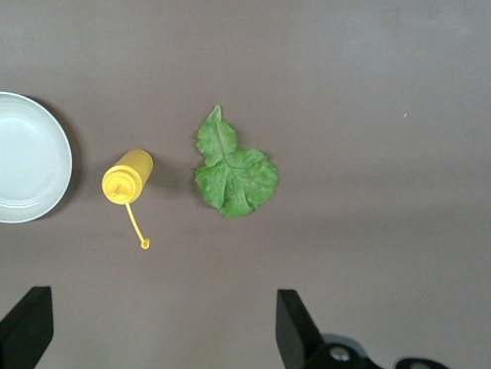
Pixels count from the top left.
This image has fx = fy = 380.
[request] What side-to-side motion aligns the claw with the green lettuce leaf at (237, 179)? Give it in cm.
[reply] I'd say 8.1cm right.
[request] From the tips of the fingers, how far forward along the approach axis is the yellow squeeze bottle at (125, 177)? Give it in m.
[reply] The yellow squeeze bottle at (125, 177): 0.277m.
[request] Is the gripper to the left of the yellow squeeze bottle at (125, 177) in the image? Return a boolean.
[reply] false
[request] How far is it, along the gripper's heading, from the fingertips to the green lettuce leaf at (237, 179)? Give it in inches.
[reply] Close to 16.2in.
